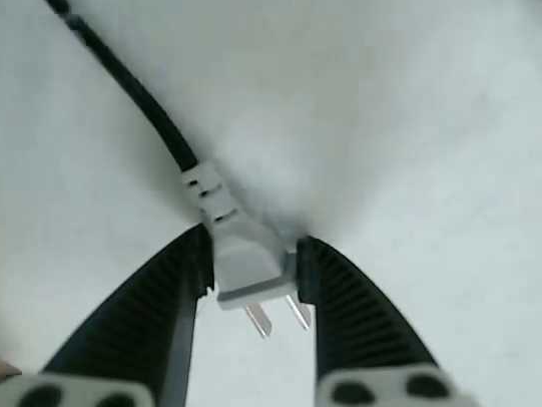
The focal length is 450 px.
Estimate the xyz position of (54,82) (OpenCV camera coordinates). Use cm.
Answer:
(-5.2, -2.9, 10.8)

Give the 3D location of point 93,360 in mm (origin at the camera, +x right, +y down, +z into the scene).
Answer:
(-32, 28, 83)

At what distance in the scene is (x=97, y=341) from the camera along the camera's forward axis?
8.8 cm

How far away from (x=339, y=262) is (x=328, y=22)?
0.185 feet

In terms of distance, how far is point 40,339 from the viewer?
0.157m

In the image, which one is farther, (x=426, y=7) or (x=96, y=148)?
(x=96, y=148)

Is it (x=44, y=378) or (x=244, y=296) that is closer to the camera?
(x=44, y=378)

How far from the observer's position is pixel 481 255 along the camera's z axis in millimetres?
125

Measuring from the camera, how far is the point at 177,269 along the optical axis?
10.9cm

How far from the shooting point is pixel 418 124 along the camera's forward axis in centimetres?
10.7

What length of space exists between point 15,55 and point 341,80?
77 mm

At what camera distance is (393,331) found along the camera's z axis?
0.094 meters

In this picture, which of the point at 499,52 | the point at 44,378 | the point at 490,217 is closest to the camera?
the point at 44,378

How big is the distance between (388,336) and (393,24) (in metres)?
0.064

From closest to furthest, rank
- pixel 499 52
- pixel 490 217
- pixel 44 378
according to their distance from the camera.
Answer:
pixel 44 378, pixel 499 52, pixel 490 217

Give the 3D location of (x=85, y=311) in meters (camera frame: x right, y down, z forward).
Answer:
(-0.060, 0.035, 0.148)

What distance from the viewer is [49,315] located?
15.0 cm

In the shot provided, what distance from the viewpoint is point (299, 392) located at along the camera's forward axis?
16.0 centimetres

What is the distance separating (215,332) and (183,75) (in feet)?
0.274

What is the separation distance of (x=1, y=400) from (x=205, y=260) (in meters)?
0.055

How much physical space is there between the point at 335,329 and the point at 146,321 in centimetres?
3.9

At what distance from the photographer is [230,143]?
113 mm
